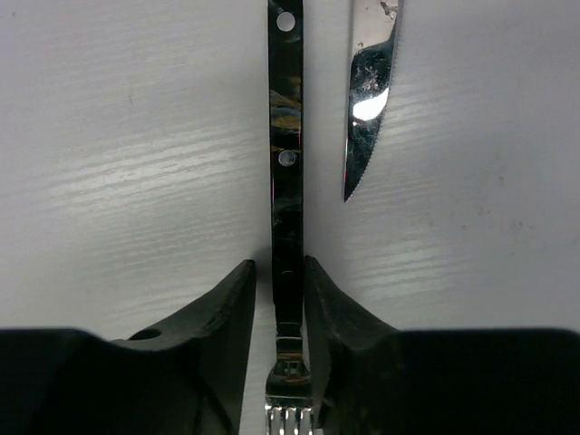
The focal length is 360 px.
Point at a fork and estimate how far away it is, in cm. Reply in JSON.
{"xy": [285, 163], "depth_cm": 13.4}
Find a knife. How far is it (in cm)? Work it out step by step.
Pixel: (370, 90)
Edge pixels: (348, 99), (386, 101)
Span in pixels = √((386 - 348)² + (101 - 99)²) = 38 px
Physical span ≈ 1.4 cm
Depth = focal length · physical span / span in pixels = 360 · 1.4 / 38 = 13.3 cm
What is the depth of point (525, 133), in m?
0.14
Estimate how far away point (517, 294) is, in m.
0.15
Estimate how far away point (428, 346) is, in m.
0.03
